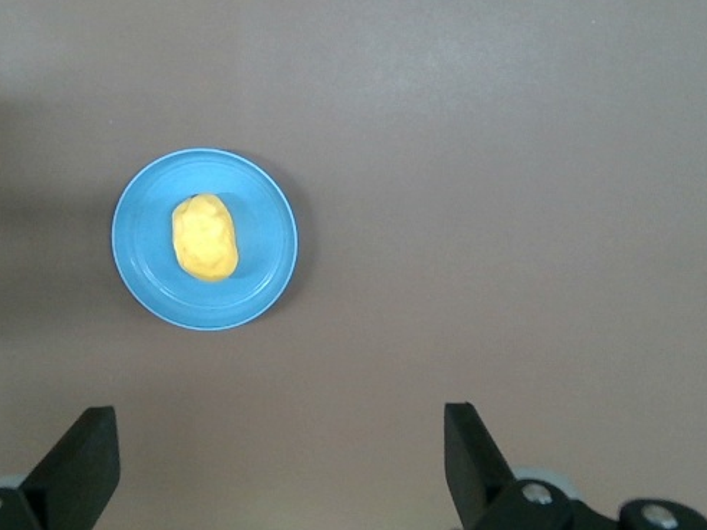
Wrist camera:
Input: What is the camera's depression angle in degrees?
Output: 75
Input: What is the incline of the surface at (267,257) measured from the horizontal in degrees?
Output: 16
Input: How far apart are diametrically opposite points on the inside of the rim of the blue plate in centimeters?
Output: 18.4
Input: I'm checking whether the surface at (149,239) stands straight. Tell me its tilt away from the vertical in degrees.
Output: 80
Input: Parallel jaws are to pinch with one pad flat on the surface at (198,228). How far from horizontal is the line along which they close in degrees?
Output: 86
